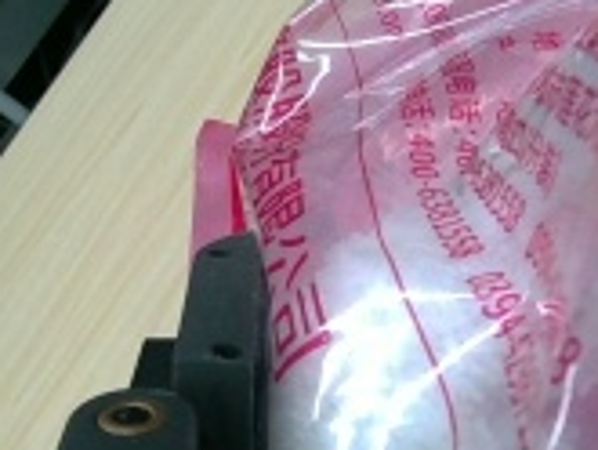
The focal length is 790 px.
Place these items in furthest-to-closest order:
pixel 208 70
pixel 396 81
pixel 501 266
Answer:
pixel 208 70 > pixel 396 81 > pixel 501 266

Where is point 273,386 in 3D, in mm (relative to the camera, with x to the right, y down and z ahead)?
(-3, 19, 89)

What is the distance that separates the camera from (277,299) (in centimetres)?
9.9

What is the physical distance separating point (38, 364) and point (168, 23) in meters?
0.195

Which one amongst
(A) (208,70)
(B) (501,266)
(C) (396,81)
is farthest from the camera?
(A) (208,70)

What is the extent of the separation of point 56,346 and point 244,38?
163mm

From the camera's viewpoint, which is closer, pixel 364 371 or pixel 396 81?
pixel 364 371

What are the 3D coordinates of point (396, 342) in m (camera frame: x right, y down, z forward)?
(0.010, 0.013, 0.083)

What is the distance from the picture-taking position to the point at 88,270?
0.349 m

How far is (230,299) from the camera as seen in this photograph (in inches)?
3.85

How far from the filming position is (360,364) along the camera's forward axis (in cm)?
8.4

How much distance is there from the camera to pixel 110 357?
30.6 cm

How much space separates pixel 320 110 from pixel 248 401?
7.5 centimetres

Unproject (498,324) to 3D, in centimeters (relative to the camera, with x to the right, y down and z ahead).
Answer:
(2.0, 1.0, 7.7)

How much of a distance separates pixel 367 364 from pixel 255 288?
2.1 centimetres

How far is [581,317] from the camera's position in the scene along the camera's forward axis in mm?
70

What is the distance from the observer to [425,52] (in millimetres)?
131

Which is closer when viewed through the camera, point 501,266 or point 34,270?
point 501,266

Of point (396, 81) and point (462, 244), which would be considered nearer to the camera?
point (462, 244)

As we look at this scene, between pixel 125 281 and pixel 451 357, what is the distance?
0.866 ft

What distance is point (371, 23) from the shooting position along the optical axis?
141mm

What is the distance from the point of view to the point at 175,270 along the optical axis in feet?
1.013
